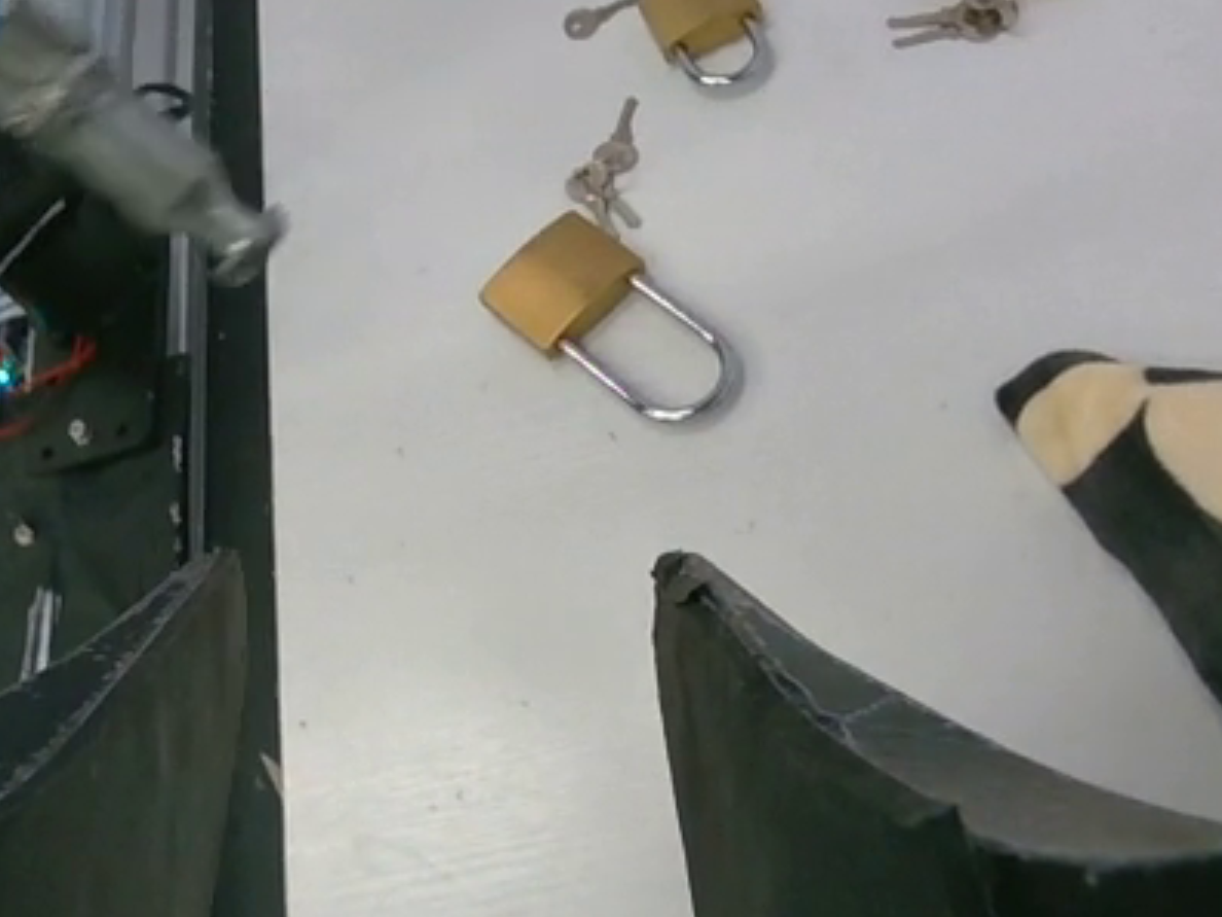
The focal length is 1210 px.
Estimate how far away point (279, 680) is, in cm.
47.7
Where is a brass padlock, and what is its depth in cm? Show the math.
Location: (572, 273)
Edge pixels: (521, 249), (714, 404)
Size in the image = sqrt((714 - 521)**2 + (404 - 249)**2) = 248 px
Actual size ~ 10.6 cm
Depth = focal length * actual size / size in the image = 1210 * 10.6 / 248 = 51.7 cm
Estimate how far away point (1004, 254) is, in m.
0.456
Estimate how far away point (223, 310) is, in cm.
58.6
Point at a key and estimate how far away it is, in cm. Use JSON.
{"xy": [578, 20], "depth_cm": 59.3}
